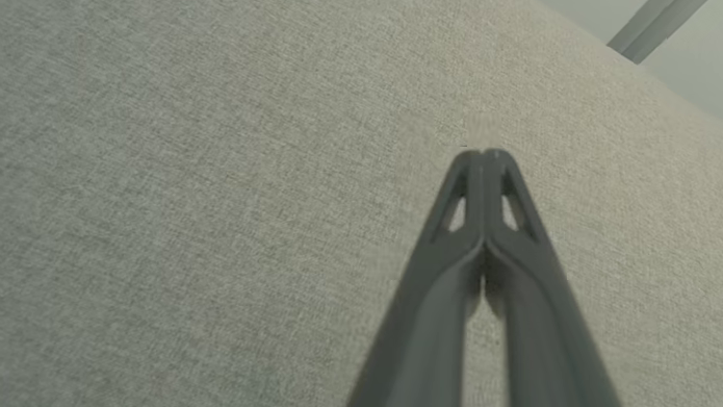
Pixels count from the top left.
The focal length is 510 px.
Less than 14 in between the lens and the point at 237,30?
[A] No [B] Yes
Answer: [B]
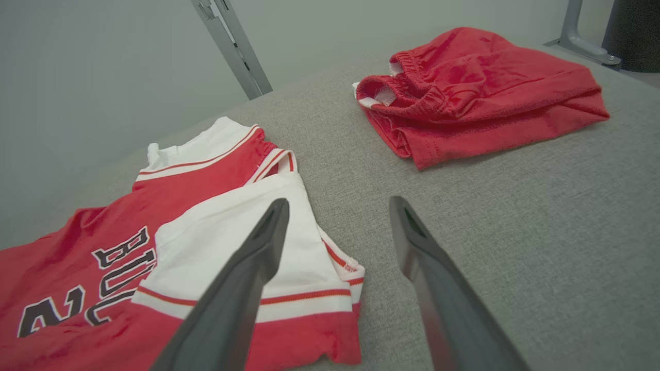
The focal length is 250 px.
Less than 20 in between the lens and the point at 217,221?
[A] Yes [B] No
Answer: [A]
